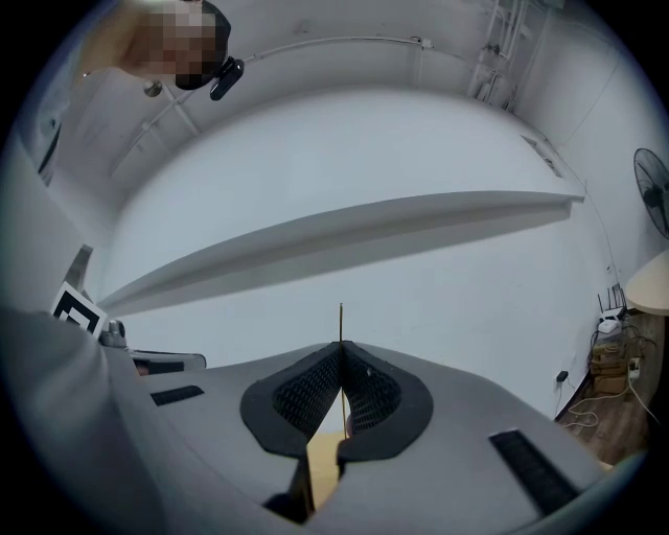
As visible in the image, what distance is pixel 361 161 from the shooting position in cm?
53.1

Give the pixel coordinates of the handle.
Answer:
[341,323]

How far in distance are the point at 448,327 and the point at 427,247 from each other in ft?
1.058

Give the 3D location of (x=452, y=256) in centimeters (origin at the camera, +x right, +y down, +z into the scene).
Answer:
(47.4, -3.5, 56.7)

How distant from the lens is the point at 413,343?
0.486m

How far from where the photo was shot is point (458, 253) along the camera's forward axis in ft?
1.863

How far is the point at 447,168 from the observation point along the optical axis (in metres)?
0.505

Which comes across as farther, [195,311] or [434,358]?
[195,311]

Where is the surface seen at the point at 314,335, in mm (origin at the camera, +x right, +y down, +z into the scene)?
(-80, 250, 525)

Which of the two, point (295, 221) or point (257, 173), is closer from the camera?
point (295, 221)

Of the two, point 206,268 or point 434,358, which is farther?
point 206,268

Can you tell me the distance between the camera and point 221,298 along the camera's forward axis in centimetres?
59.6

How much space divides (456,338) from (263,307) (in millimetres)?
737

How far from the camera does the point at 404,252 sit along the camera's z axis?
590 mm

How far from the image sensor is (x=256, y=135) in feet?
2.028

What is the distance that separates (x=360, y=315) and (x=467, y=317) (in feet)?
1.390

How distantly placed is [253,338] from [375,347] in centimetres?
45.6

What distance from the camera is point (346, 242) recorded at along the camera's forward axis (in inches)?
24.45
